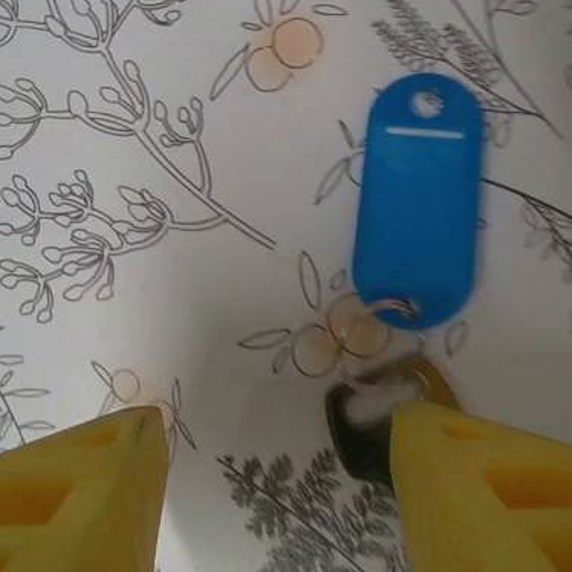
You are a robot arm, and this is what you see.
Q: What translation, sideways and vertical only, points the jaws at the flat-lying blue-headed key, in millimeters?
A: 27 millimeters to the right, then 25 millimeters up
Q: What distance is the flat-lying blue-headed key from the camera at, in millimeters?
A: 113 millimeters
